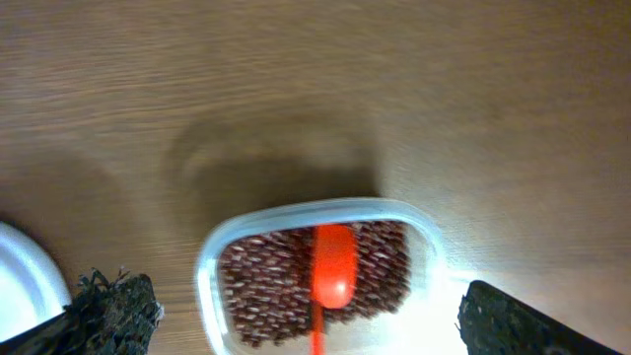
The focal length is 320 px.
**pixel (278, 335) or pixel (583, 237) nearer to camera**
Pixel (278, 335)

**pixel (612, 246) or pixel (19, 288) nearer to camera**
Pixel (19, 288)

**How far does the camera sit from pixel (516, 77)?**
Approximately 251 mm

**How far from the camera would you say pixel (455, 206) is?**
Approximately 271 mm

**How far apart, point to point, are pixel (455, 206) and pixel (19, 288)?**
Approximately 350 mm

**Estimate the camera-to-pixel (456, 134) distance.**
Approximately 258 mm

